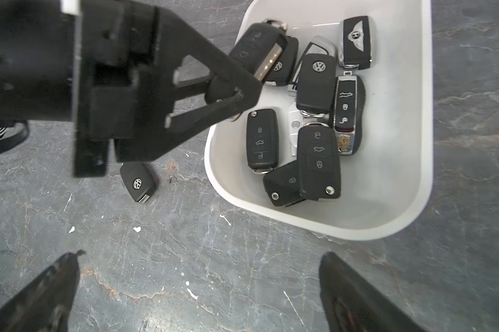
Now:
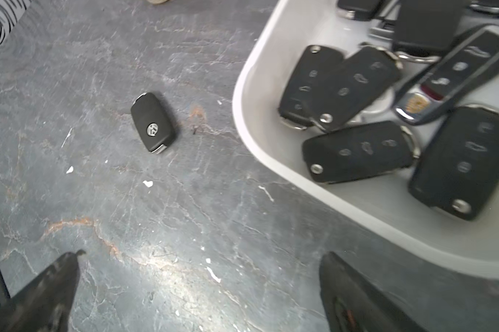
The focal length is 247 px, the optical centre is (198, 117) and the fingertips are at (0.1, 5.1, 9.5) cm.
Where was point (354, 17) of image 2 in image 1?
[276, 84]
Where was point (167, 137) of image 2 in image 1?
[149, 188]
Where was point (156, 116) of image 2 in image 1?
[140, 172]
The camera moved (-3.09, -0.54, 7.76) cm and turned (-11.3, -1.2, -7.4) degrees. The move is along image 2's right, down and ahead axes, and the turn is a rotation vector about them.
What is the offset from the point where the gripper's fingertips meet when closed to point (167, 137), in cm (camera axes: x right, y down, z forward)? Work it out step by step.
In image 1: (149, 188)
Lens distortion: small
Corrected for the turn = (149, 188) rotated by (11.3, 1.2, 7.4) degrees = (151, 131)
Parallax in x = 151 - 167 = -16 px
Pixels from centre = 151 - 198 = -47 px
Depth = (focal length * move right - pixels from centre * move ahead) / parallax = (247 * (-3.09) - (-47) * 7.76) / (-16) = (-763.23 - (-364.72)) / (-16) = -398.51 / (-16) = 24.9 cm
Right of the camera = (x - centre x) * depth / focal length = (167 - 198) * 24.9 / 247 = -3.1 cm
Down from the camera = (y - centre y) * depth / focal length = (137 - 117) * 24.9 / 247 = 2.0 cm
Offset = (right, down, depth) - fingertips = (-3.1, 2.0, 24.9) - (0.1, 5.1, 9.5) = (-3.2, -3.1, 15.4) cm
Is that point where the fingertips would close? no
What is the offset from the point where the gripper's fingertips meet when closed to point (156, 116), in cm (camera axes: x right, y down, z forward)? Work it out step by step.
In image 1: (140, 172)
Lens distortion: small
Corrected for the turn = (140, 172) rotated by (11.3, 1.2, 7.4) degrees = (143, 115)
Parallax in x = 143 - 156 = -13 px
Pixels from centre = 143 - 198 = -55 px
Depth = (focal length * move right - pixels from centre * move ahead) / parallax = (247 * (-3.09) - (-55) * 7.76) / (-13) = (-763.23 - (-426.8)) / (-13) = -336.43 / (-13) = 25.9 cm
Right of the camera = (x - centre x) * depth / focal length = (156 - 198) * 25.9 / 247 = -4.4 cm
Down from the camera = (y - centre y) * depth / focal length = (116 - 117) * 25.9 / 247 = -0.1 cm
Offset = (right, down, depth) - fingertips = (-4.4, -0.1, 25.9) - (0.1, 5.1, 9.5) = (-4.5, -5.2, 16.4) cm
Is that point where the fingertips would close? no
